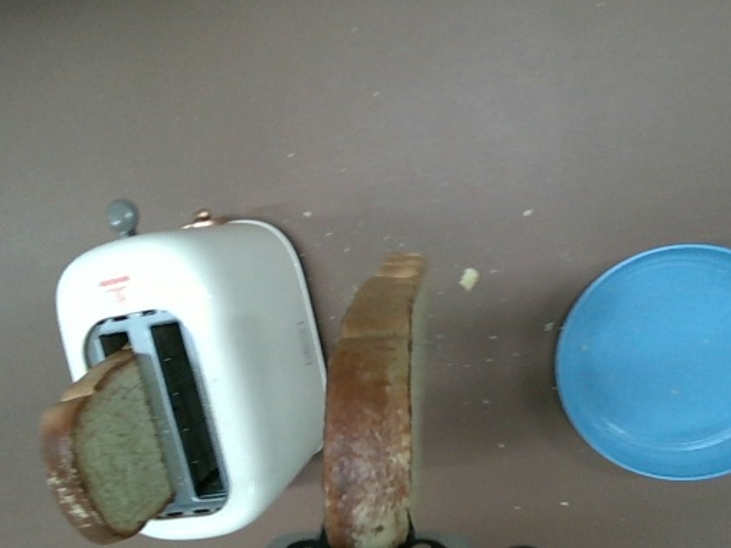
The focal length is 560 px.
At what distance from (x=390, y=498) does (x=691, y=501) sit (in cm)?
47.3

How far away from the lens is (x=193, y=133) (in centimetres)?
53.5

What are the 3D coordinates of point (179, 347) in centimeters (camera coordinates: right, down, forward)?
(-13.4, 5.3, 41.1)

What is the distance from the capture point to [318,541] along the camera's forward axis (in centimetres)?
12.0

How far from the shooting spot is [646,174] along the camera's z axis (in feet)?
1.44

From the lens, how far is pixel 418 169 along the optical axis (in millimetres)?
486

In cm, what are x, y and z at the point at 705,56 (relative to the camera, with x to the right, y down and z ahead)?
(26.4, -16.9, 41.9)

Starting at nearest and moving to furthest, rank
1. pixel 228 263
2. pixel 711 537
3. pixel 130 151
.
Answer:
pixel 228 263
pixel 711 537
pixel 130 151

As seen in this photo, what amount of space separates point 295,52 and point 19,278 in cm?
37.6

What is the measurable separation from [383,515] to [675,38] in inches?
17.90

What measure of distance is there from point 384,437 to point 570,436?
16.70 inches

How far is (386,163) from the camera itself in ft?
1.62

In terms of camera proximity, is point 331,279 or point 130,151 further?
point 130,151

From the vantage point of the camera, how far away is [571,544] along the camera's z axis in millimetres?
494

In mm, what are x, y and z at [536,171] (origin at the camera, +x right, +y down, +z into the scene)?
(143, -86, 462)

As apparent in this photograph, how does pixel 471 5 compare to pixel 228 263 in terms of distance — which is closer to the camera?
pixel 228 263

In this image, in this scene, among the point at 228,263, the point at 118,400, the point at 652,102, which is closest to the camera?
the point at 118,400

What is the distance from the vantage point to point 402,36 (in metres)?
0.48

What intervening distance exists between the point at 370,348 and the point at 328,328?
0.40 meters

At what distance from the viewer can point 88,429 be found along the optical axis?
341 mm

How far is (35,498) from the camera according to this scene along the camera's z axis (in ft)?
2.11

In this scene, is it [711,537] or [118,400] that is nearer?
[118,400]

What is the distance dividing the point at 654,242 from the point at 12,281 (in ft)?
2.07
